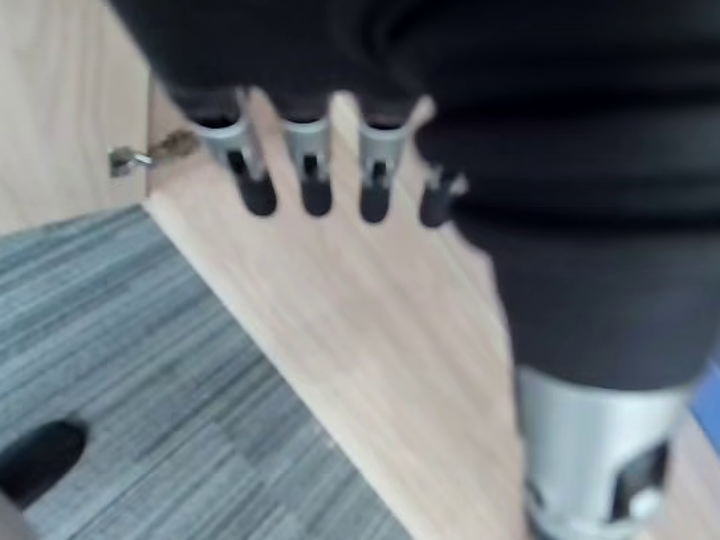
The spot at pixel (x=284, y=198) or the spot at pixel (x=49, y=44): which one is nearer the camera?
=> the spot at pixel (x=49, y=44)
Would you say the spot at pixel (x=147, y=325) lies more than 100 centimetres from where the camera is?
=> no
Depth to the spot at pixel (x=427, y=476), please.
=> 60.9 centimetres
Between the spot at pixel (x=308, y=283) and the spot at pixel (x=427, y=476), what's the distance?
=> 35.6 centimetres
